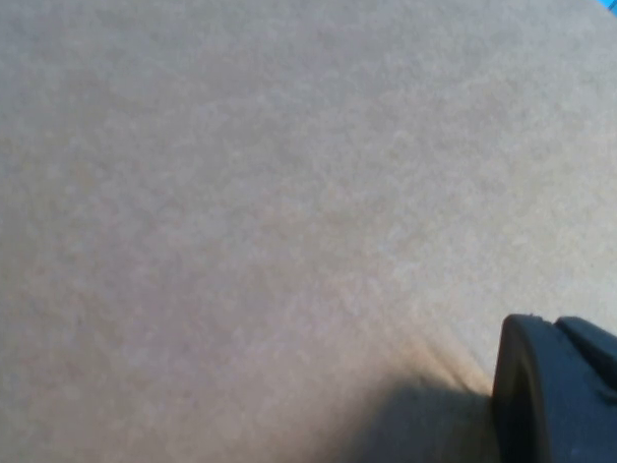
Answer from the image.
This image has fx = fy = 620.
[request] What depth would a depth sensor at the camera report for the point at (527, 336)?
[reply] Maybe 0.103 m.
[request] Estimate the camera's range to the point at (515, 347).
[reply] That's 0.104 m.
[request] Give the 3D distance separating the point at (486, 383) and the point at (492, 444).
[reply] ~0.012 m
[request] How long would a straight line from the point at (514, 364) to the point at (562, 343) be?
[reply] That's roughly 0.008 m.
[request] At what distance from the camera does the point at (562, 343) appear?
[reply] Its depth is about 0.100 m.
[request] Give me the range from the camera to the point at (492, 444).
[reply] Looks like 0.116 m.
